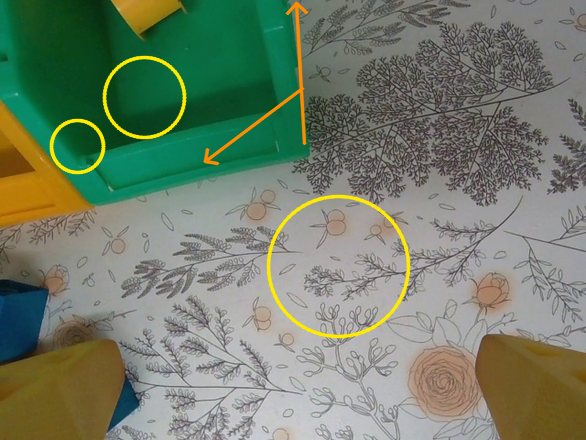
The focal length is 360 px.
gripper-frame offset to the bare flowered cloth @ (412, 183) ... 0.067 m right / 0.004 m up / 0.125 m forward.
